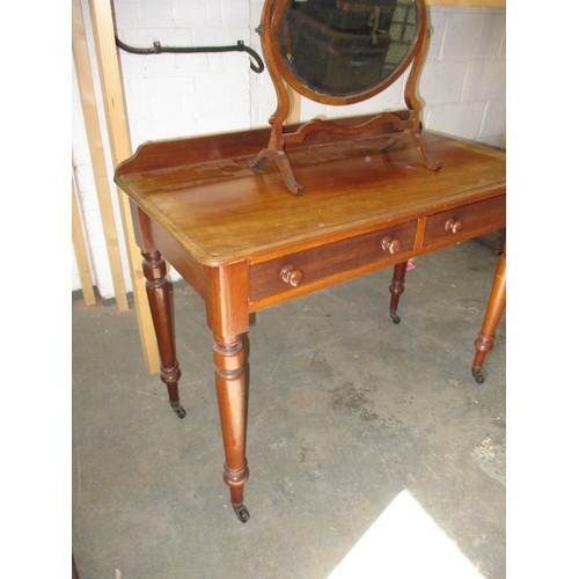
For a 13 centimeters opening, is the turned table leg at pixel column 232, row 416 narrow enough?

yes

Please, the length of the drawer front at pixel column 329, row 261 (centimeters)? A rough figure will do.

Around 46 centimeters long.

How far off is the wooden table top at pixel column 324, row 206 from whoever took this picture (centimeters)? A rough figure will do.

I'd say 196 centimeters.

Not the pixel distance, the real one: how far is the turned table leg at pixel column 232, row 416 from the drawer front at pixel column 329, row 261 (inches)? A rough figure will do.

Straight line: 19 inches.

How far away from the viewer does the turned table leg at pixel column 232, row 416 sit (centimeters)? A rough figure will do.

The turned table leg at pixel column 232, row 416 sits about 197 centimeters away.

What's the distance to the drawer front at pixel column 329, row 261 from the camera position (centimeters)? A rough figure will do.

The drawer front at pixel column 329, row 261 sits about 192 centimeters away.

